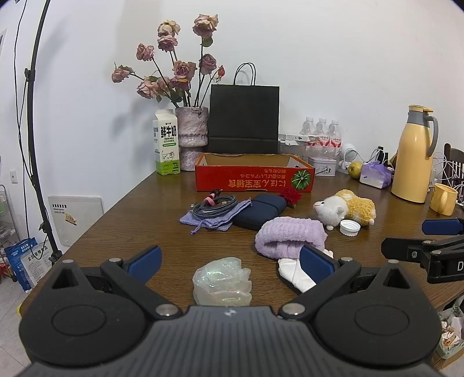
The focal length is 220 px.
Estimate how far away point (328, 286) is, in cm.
7.1
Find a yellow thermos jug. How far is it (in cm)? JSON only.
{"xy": [411, 141], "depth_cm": 48.4}
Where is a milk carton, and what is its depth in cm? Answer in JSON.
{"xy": [165, 125], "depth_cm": 69.7}
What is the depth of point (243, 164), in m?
0.78
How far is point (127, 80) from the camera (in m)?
0.78
